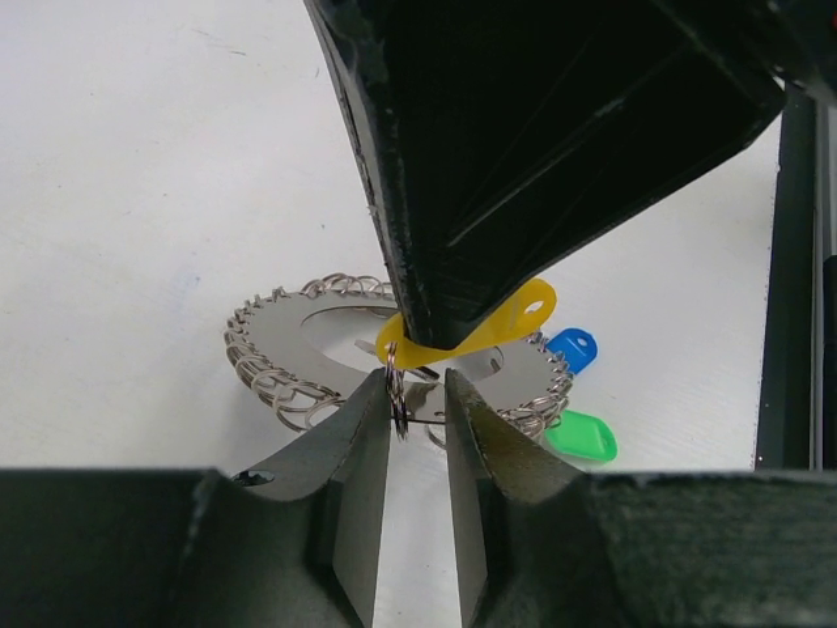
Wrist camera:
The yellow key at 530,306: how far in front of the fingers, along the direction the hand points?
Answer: 0.7 cm
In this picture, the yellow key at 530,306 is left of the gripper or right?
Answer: right
